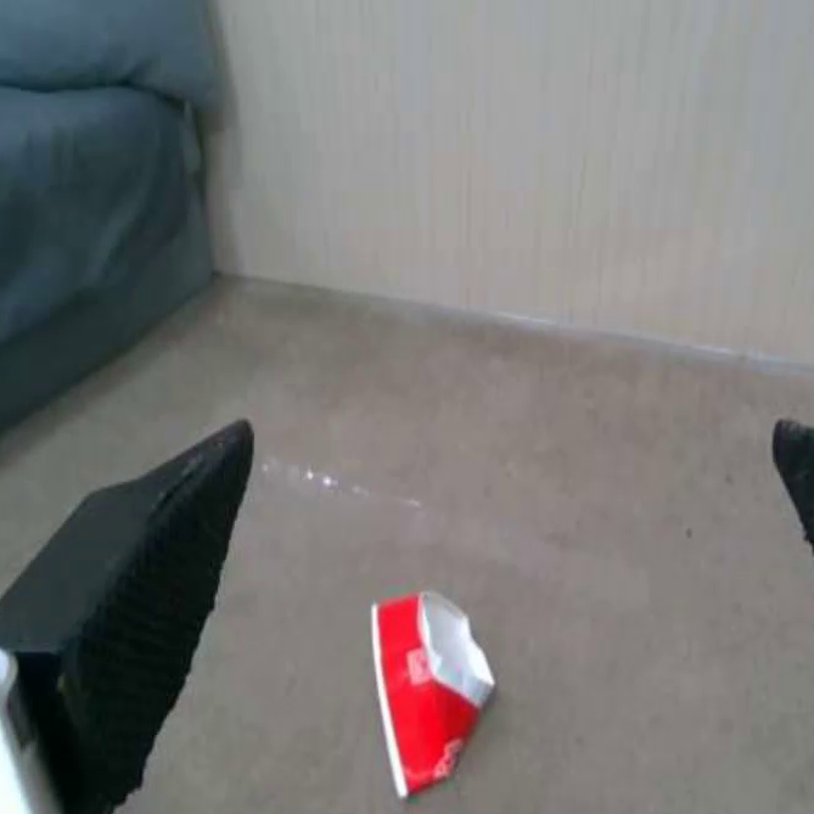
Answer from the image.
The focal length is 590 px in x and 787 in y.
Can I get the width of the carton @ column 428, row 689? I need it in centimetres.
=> Around 10.8 centimetres across.
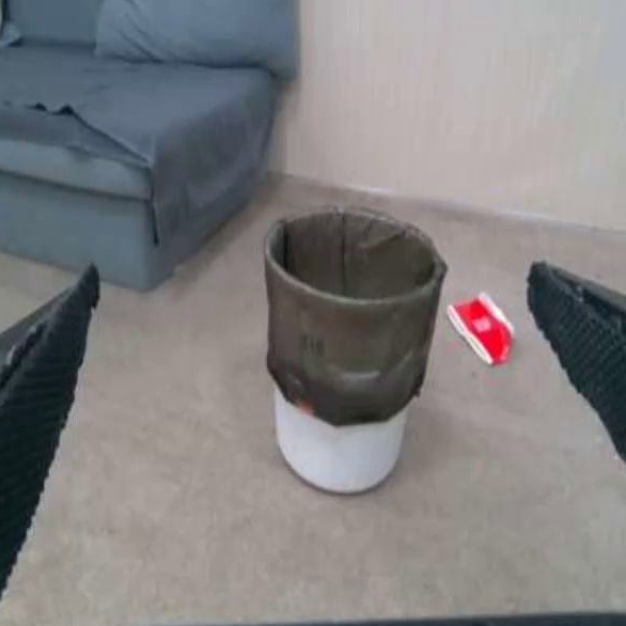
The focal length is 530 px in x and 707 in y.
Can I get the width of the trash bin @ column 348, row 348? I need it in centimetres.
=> Around 22.9 centimetres across.
